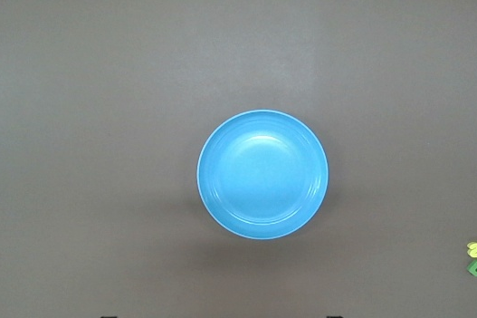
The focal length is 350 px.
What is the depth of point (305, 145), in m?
0.53
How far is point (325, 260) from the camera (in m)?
0.57
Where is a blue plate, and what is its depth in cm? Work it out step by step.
Location: (263, 174)
Opposite edges: (196, 174), (329, 174)
Apparent span = 329 − 196 = 133 px
True span ≈ 19.8 cm
Depth = focal length × true span / apparent span = 350 × 19.8 / 133 = 52.1 cm
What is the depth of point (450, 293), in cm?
58.3
